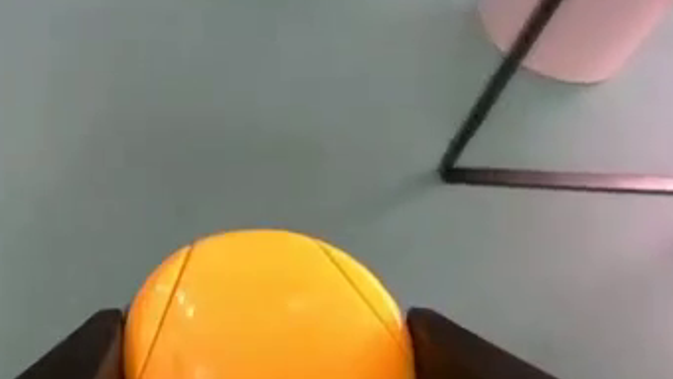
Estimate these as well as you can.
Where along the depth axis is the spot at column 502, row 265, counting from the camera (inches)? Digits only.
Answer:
12.4
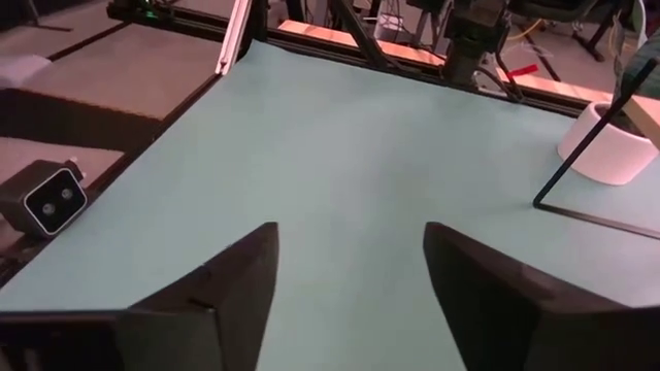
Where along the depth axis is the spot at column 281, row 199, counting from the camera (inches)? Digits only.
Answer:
13.5
